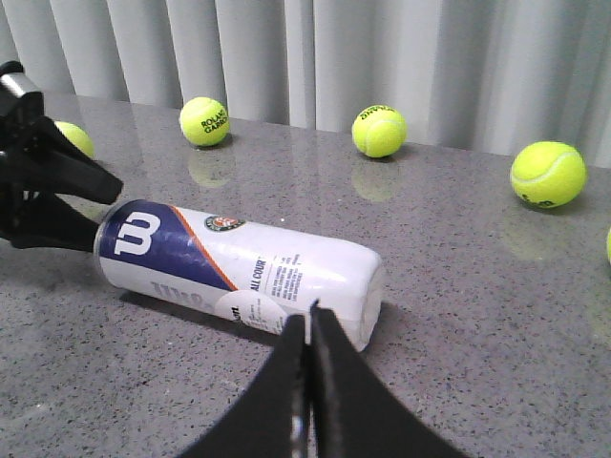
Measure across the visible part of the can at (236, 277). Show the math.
Physical size ≈ 6.9 cm
Endpoints: (228, 319), (248, 222)
Size in the image = √((248 − 228)² + (319 − 222)²) = 99 px
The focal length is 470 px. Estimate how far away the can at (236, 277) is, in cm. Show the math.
Depth = focal length × physical size / size in the image = 470 × 6.9 / 99 = 32.8 cm
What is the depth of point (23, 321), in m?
0.369
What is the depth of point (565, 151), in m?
0.464
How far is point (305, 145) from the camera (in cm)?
67.1
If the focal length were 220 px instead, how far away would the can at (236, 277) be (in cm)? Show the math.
Depth = focal length × physical size / size in the image = 220 × 6.9 / 99 = 15.3 cm
